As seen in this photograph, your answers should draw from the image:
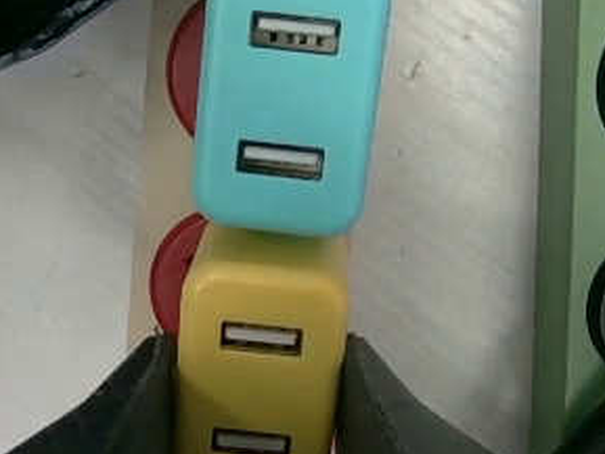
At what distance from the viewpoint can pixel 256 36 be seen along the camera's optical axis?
118 millimetres

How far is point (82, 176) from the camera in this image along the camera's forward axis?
7.88 inches

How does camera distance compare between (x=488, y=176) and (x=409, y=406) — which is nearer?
(x=409, y=406)

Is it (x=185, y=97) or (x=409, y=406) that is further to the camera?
(x=185, y=97)

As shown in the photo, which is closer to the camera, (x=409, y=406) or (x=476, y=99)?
(x=409, y=406)

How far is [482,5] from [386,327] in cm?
7.8

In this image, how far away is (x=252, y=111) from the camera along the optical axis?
4.75 inches

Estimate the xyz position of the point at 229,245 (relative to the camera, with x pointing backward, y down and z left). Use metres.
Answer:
(-0.130, 0.003, 0.012)

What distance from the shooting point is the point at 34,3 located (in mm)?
130

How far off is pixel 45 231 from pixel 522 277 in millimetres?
117

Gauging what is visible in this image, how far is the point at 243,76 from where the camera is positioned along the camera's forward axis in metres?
0.119

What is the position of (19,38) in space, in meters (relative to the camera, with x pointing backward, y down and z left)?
(-0.130, -0.030, 0.045)

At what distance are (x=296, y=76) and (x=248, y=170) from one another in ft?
0.051

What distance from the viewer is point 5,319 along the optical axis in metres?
0.210

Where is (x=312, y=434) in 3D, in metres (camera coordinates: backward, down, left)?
(-0.128, 0.032, -0.002)

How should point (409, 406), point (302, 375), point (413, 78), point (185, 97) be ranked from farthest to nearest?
point (413, 78) → point (185, 97) → point (302, 375) → point (409, 406)

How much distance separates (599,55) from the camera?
16.0 centimetres

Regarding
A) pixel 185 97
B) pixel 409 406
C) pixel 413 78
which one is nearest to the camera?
pixel 409 406

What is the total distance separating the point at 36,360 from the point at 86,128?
6.3cm

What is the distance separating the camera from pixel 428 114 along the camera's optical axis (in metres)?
0.191

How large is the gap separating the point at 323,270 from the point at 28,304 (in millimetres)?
112

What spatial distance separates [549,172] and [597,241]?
2.2 centimetres

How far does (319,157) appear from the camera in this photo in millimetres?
123
